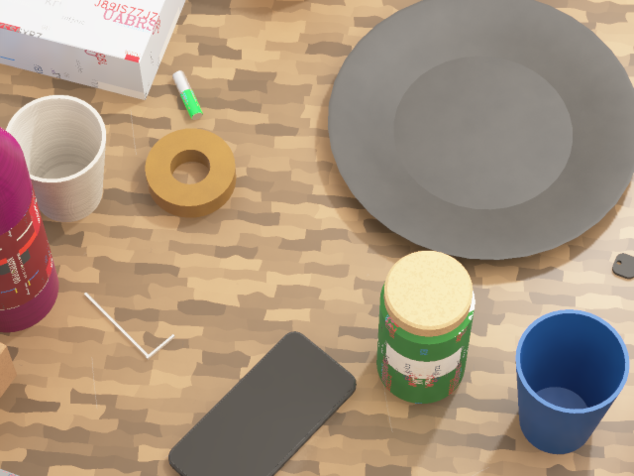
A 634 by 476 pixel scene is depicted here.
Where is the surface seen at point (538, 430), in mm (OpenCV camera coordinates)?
(161, 140, 1370)

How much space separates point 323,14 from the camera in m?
1.594

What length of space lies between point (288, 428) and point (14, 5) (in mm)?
417

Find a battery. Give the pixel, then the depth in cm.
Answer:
(187, 95), 154.4 cm

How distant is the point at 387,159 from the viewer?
1519 millimetres

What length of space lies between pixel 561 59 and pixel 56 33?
413 mm

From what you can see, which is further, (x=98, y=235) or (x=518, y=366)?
(x=98, y=235)

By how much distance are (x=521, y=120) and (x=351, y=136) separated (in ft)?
0.463

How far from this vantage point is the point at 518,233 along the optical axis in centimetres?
147.9

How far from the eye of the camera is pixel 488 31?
157.2 cm

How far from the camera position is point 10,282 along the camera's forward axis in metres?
1.387

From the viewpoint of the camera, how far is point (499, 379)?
1.436 metres

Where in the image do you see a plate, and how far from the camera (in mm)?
(483, 126), 1537 mm

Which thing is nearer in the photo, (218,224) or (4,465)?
(4,465)

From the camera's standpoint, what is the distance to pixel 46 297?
56.85 inches

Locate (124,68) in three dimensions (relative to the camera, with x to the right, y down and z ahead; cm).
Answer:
(-15.5, -13.6, 152.0)

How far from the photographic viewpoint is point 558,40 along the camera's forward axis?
156.4 centimetres

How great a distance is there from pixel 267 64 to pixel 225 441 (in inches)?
13.38
